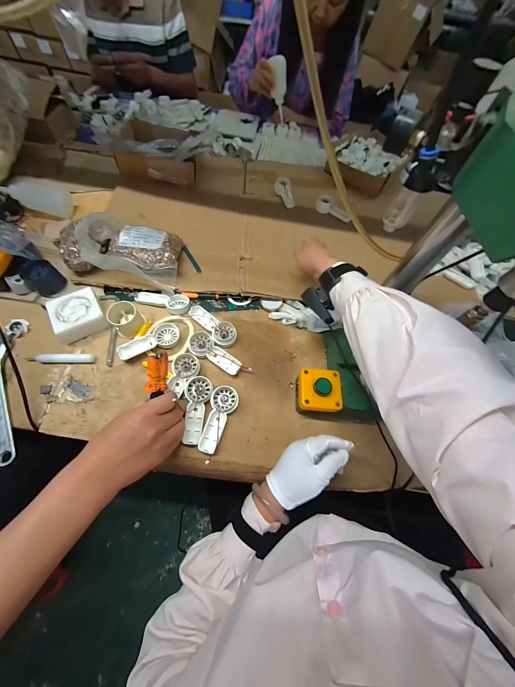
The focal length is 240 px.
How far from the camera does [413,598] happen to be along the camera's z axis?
0.670 ft

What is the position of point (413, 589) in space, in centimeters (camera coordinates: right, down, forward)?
(13.6, 21.5, 21.2)

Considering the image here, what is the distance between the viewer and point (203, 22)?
1.710 metres

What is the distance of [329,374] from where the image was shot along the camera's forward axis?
0.420m

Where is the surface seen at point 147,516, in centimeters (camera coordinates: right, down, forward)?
(-41.4, 65.1, 91.4)

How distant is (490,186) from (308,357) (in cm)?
34.1

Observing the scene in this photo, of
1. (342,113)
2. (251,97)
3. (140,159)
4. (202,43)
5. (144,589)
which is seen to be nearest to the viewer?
(140,159)

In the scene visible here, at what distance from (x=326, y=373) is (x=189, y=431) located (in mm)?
252

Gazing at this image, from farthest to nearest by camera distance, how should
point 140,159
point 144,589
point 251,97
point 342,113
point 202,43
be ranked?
point 202,43 → point 342,113 → point 251,97 → point 144,589 → point 140,159

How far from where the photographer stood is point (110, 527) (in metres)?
0.877

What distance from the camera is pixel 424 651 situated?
0.157 m

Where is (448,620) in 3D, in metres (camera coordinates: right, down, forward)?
(0.141, 0.204, 0.179)

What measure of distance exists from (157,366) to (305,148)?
101.1cm

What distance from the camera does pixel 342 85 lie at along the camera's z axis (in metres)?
0.974

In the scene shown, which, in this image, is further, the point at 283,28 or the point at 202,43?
the point at 202,43

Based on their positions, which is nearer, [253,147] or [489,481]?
[489,481]

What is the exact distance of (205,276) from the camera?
0.550m

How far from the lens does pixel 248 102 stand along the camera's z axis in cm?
97.2

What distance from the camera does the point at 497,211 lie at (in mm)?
193

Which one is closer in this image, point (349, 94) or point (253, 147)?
point (253, 147)

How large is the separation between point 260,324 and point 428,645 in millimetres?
443

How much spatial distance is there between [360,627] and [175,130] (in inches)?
42.60

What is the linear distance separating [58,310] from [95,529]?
0.861m
